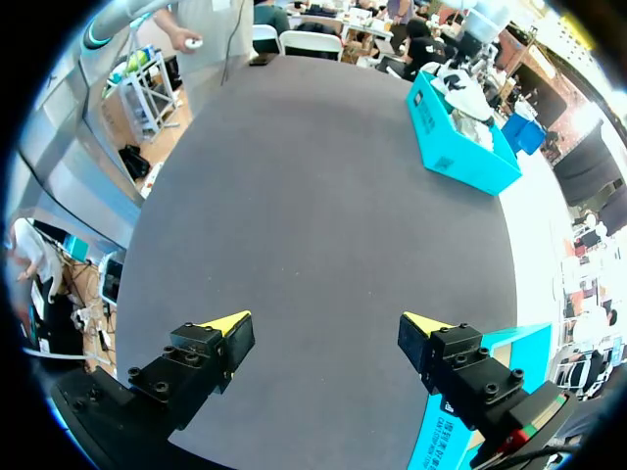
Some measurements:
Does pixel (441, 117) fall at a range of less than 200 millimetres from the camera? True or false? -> False.
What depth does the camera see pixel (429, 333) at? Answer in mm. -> About 78 millimetres.
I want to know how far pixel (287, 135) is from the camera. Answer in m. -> About 0.431 metres.
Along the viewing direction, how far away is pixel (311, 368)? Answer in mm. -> About 280 millimetres.
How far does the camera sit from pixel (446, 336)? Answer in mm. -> About 67 millimetres.
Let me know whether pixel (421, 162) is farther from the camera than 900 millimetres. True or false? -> False.
